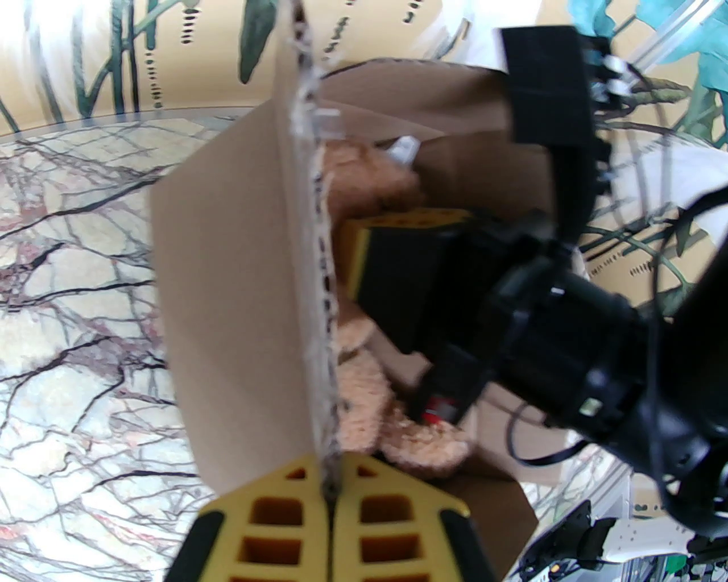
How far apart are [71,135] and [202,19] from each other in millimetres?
233

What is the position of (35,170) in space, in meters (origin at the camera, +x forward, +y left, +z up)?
(0.356, 0.381, 0.141)

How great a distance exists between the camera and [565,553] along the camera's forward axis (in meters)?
0.372

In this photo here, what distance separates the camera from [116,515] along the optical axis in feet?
0.903

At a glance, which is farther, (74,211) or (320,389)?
(74,211)

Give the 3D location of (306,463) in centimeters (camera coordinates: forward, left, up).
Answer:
(8.0, 0.6, -4.3)

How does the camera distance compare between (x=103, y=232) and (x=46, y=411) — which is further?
(x=103, y=232)

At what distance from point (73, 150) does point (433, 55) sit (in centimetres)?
52.1

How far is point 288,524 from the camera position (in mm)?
70

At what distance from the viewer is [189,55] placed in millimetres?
387

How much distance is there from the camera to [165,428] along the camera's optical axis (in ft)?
1.078

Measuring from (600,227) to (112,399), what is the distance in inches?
35.11

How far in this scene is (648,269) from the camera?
0.541m

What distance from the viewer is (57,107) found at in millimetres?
372

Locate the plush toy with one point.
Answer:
[364,386]

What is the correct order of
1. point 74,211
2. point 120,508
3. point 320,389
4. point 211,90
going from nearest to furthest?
point 320,389
point 120,508
point 74,211
point 211,90

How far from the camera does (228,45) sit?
389mm

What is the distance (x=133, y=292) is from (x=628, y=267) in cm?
85.1
